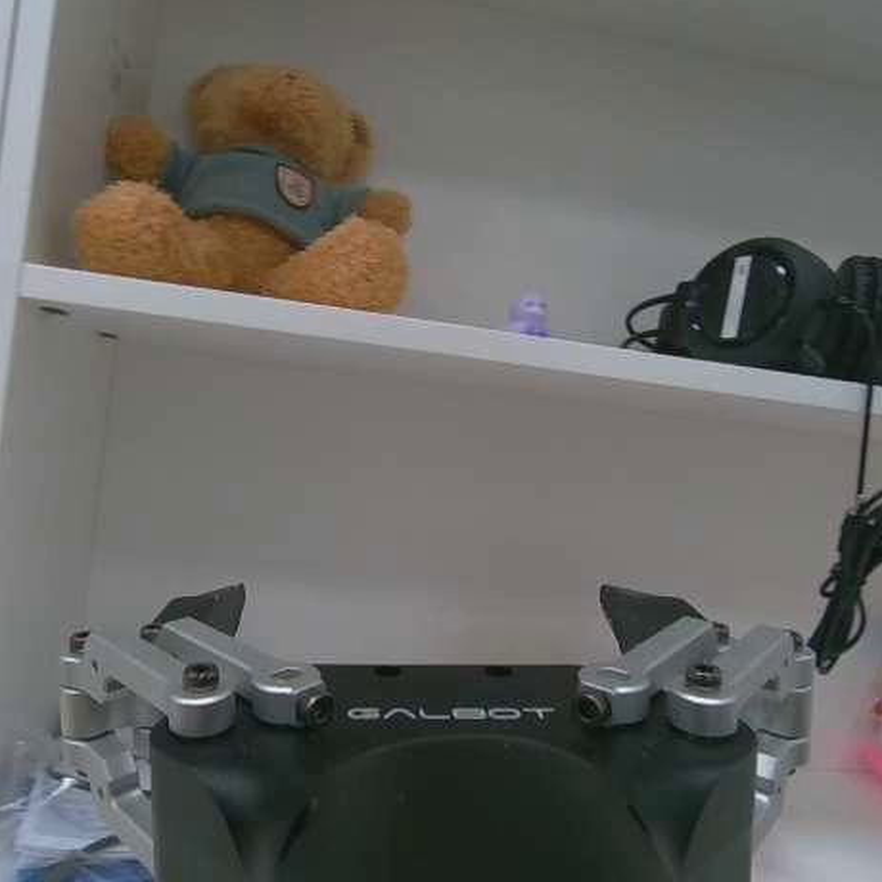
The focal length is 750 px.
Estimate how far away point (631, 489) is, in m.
0.70
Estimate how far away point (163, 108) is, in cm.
63.1
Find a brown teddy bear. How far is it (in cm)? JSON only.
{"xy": [254, 211], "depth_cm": 51.2}
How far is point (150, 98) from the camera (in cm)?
63.0
